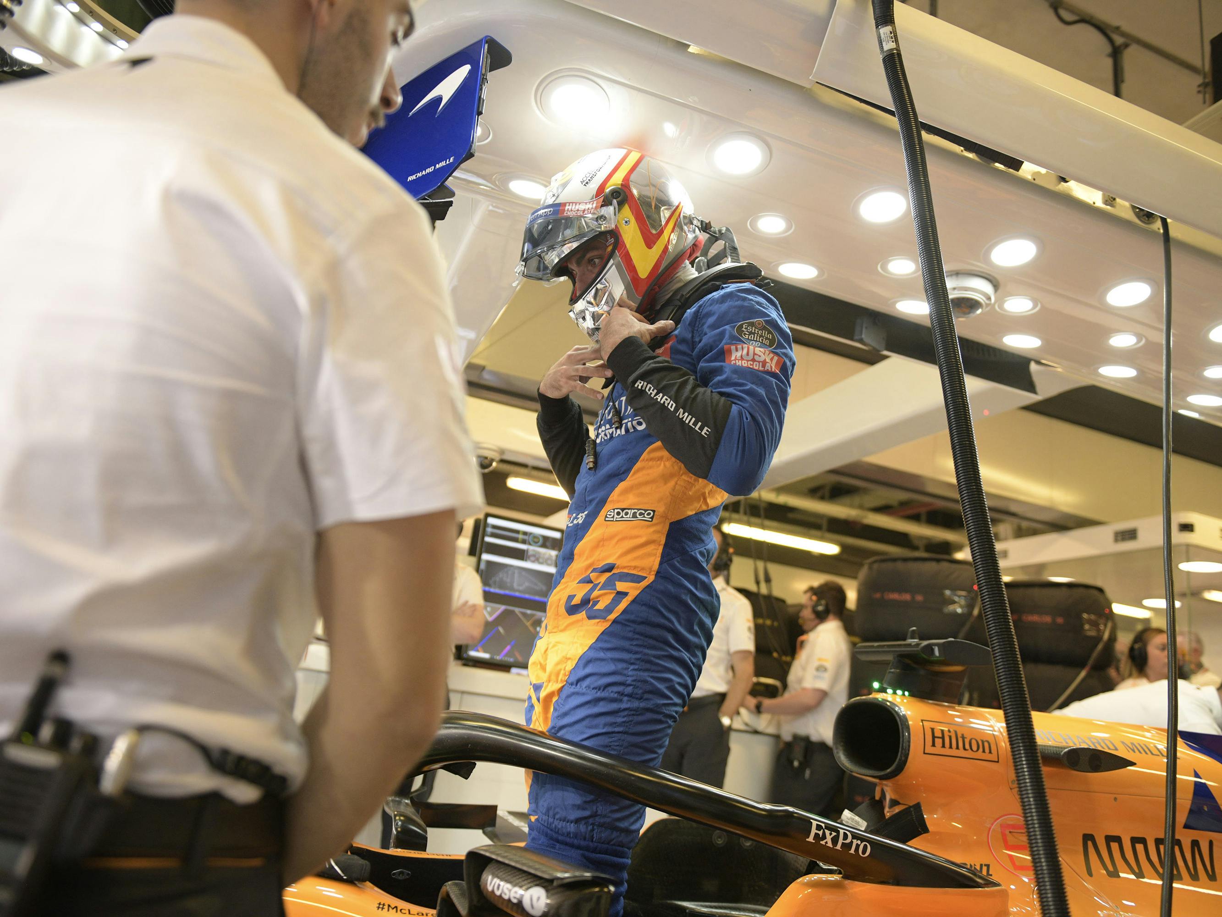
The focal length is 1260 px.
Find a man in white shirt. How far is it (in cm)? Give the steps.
Pixel: (718, 682)
Endpoints: (698, 778), (727, 536)
Size in the image = sqrt((727 - 698)^2 + (778 - 536)^2) = 244 px
True size ≈ 88.1 cm
Distance = focal length * true size / size in the image = 1260 * 88.1 / 244 = 454.9 cm
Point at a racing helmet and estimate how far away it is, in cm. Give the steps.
Pixel: (611, 234)
Endpoints: (528, 278), (674, 180)
Size in the image = sqrt((674 - 528)^2 + (278 - 180)^2) = 176 px
True size ≈ 30.8 cm
Distance = focal length * true size / size in the image = 1260 * 30.8 / 176 = 220.5 cm
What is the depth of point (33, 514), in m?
1.014
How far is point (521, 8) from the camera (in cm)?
221.9
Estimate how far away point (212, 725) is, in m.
1.032
